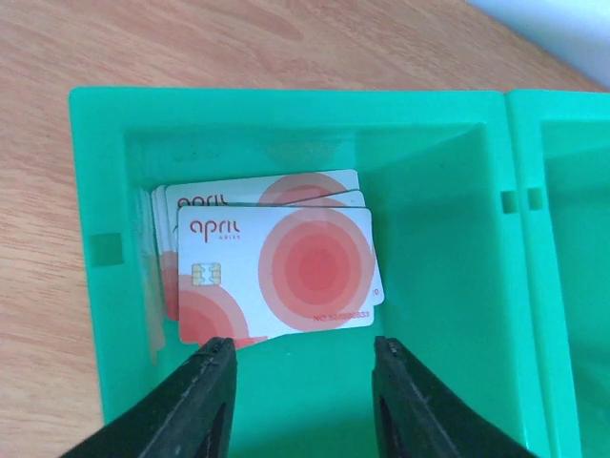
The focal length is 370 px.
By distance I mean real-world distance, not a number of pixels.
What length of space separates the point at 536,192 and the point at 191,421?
11.5 centimetres

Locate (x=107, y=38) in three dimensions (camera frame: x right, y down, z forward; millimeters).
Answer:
(-80, -77, 152)

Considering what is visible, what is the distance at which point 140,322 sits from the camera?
0.08 m

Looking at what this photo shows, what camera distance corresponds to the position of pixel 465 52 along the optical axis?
8.37 inches

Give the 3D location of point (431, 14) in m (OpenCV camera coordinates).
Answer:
(0.072, -0.118, 0.206)

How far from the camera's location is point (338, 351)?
0.576ft

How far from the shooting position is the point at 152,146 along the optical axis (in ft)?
0.32

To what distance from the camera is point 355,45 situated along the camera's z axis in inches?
7.46

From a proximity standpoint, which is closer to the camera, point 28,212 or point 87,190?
point 87,190

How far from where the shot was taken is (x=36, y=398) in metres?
0.14

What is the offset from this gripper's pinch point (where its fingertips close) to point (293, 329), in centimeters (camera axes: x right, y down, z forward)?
(-0.4, 1.0, 6.4)

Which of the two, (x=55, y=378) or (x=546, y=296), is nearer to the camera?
(x=546, y=296)

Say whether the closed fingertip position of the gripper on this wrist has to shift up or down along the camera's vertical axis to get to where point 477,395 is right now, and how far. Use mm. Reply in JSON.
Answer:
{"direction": "down", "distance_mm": 24}

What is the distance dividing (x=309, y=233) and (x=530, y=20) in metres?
0.19

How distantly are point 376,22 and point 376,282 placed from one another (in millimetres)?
135

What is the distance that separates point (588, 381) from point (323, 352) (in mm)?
158

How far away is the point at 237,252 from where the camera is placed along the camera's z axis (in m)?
0.15

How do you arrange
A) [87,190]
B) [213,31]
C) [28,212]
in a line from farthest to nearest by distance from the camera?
[213,31], [28,212], [87,190]

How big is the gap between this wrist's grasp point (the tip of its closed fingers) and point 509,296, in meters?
0.07

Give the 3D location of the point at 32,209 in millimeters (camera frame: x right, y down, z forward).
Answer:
(-103, -6, 141)

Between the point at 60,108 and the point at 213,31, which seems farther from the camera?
the point at 213,31

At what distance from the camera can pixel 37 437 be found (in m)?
0.14

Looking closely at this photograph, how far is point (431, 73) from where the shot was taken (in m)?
0.20

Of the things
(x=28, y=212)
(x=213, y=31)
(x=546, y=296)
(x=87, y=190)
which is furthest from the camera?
(x=213, y=31)

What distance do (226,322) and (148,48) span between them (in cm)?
12.0

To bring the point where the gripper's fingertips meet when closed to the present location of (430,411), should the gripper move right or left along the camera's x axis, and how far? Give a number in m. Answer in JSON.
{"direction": "right", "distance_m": 0.020}

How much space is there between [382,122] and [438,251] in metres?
0.06
